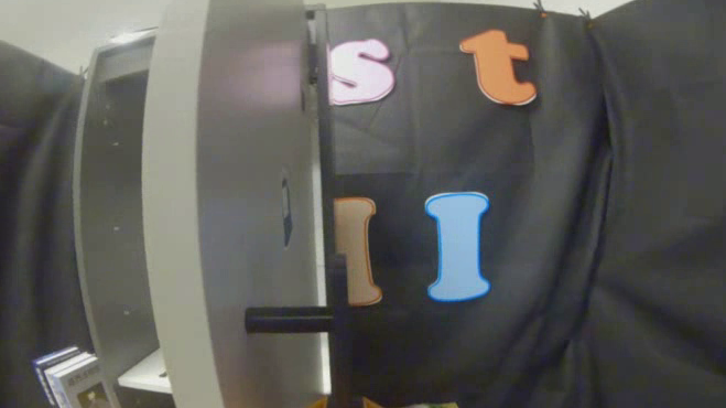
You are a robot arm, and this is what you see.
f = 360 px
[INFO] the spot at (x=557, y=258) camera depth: 0.80 m
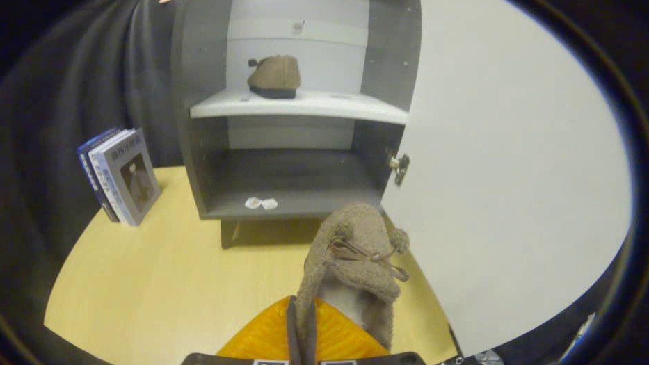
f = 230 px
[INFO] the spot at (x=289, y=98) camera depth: 0.32 m
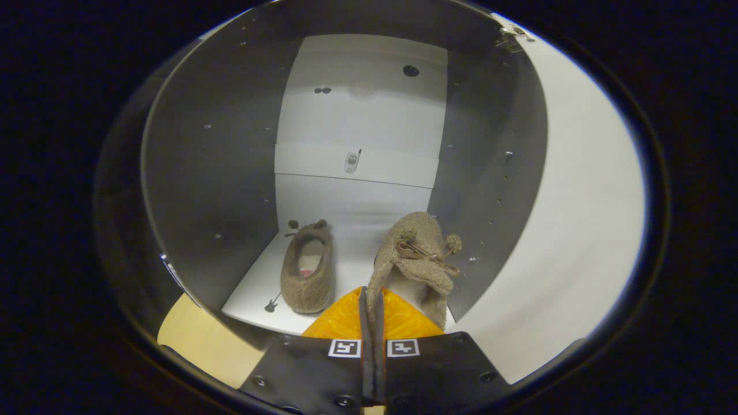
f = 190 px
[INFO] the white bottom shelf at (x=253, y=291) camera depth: 0.23 m
